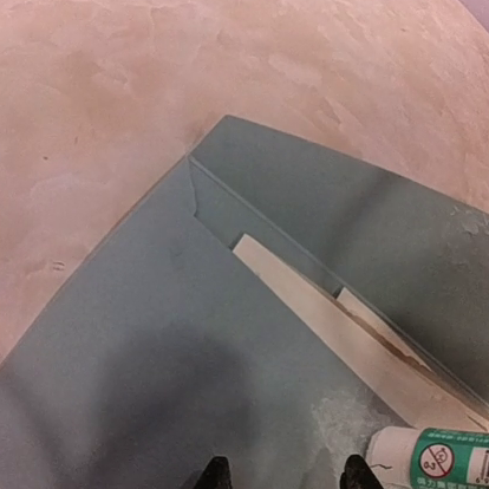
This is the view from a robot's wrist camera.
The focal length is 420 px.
If I poke the right side of the letter, as seen in the image, does it move closer to the envelope?
a. yes
b. no
=> a
If the letter were stacked directly on top of the envelope, which way would the letter have to shift sideways in the image: left or right?
a. left
b. right
=> a
